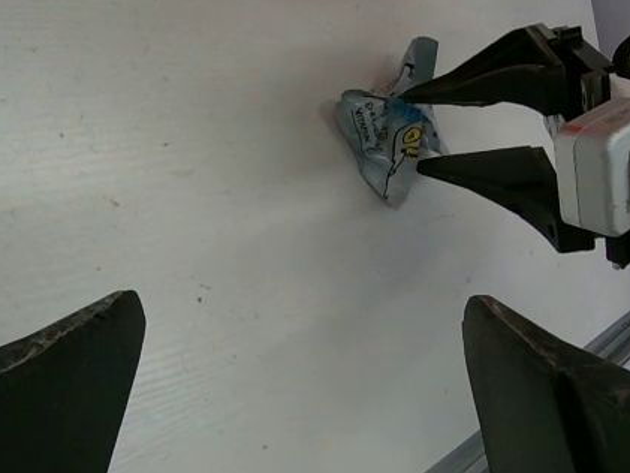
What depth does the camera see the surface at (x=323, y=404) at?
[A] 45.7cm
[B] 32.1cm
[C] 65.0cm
[B] 32.1cm
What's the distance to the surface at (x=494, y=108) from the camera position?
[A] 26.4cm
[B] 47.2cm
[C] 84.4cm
[B] 47.2cm
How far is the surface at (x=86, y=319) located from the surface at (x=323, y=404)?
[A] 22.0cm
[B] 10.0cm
[A] 22.0cm
